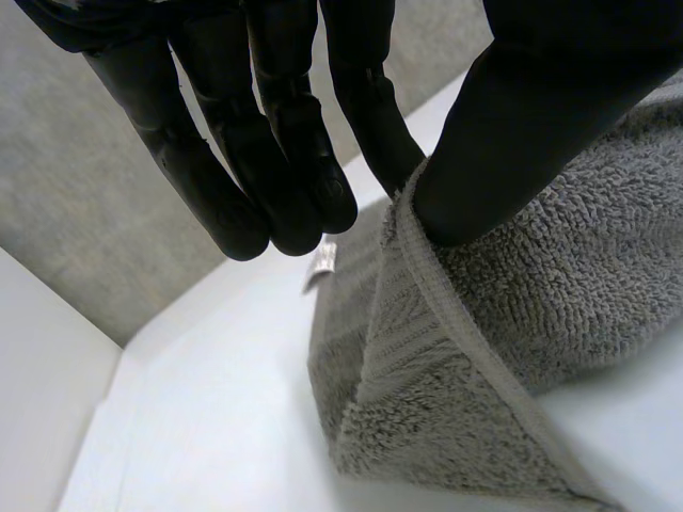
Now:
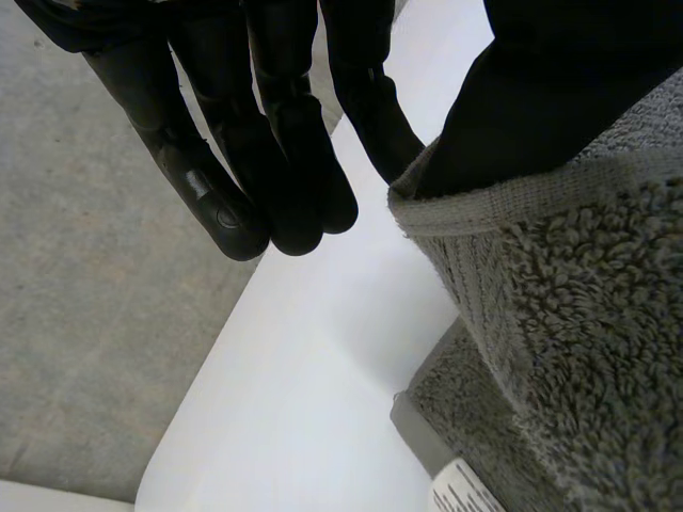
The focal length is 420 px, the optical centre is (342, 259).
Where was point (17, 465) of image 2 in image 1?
[56, 279]
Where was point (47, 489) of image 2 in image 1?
[69, 306]
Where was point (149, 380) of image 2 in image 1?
[174, 259]
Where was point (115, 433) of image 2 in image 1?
[132, 289]
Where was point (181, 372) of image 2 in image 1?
[200, 265]
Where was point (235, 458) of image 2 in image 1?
[224, 319]
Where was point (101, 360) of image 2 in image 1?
[146, 227]
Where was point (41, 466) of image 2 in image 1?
[71, 287]
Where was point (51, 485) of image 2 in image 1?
[72, 306]
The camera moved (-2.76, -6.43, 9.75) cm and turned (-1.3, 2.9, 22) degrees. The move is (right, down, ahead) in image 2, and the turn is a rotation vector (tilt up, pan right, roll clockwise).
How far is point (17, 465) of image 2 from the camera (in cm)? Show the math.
Same point in image 1: (56, 279)
Lens distortion: small
With the camera's turn undone = (56, 279) rotated by (1.3, -2.9, -22) degrees = (53, 383)
Parallax in y = 383 - 465 = -82 px
Pixels from centre = 383 - 259 = 124 px
Depth = (focal length · move down - pixels from centre · move ahead) / parallax = (420 · (-6.43) - 124 · 9.75) / (-82) = (-2700.6 - 1209) / (-82) = -3909.6 / (-82) = 47.7 cm
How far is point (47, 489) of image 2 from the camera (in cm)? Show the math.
Same point in image 1: (69, 306)
Lens distortion: small
With the camera's turn undone = (69, 306) rotated by (1.3, -2.9, -22) degrees = (77, 404)
Parallax in y = 404 - 489 = -85 px
Pixels from centre = 404 - 259 = 145 px
Depth = (focal length · move down - pixels from centre · move ahead) / parallax = (420 · (-6.43) - 145 · 9.75) / (-85) = (-2700.6 - 1413.75) / (-85) = -4114.35 / (-85) = 48.4 cm
